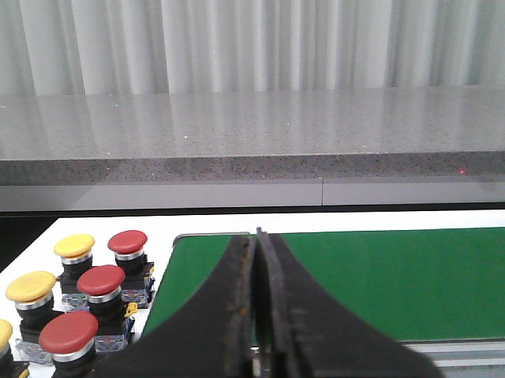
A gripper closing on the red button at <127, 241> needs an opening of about 3.6 centimeters.
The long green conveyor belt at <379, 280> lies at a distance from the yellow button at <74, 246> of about 28.9 centimeters.
